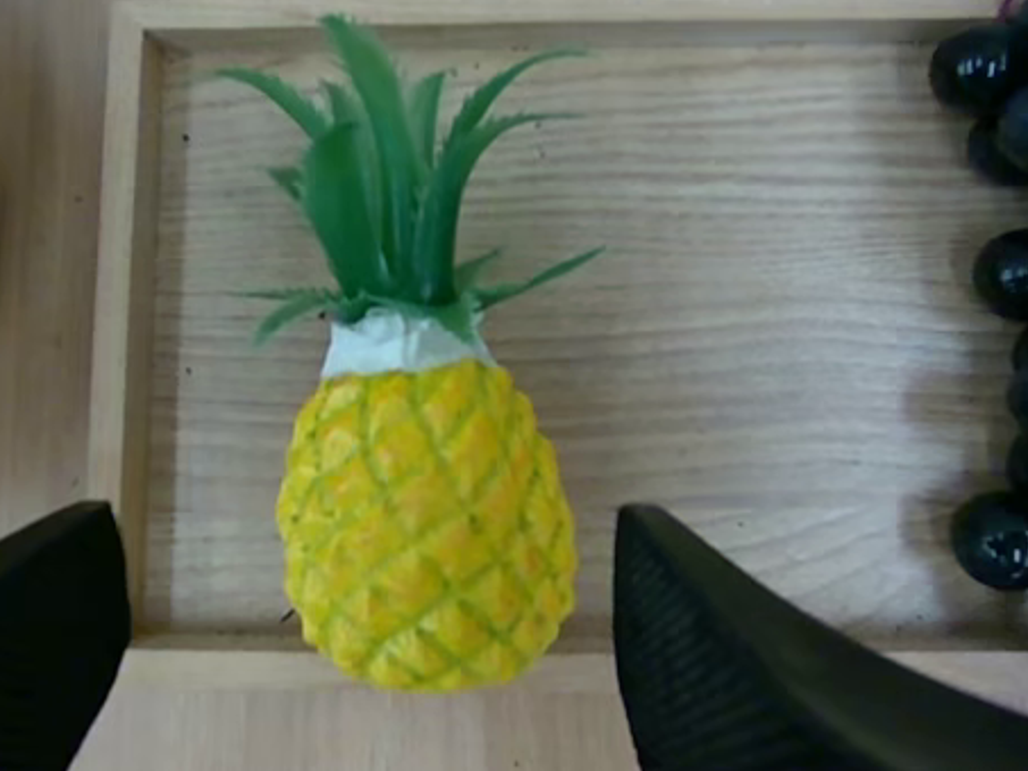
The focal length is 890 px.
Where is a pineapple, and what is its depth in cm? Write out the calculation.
Location: (423, 515)
Opposite edges: (400, 77), (473, 685)
Size in the image = sqrt((473 - 400)**2 + (685 - 77)**2) = 612 px
Real size ~ 11.1 cm
Depth = focal length * real size / size in the image = 890 * 11.1 / 612 = 16.1 cm
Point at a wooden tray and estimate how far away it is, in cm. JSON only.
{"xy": [774, 363], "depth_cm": 21.3}
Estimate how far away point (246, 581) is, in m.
0.210
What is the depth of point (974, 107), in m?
0.196
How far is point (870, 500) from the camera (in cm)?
20.8
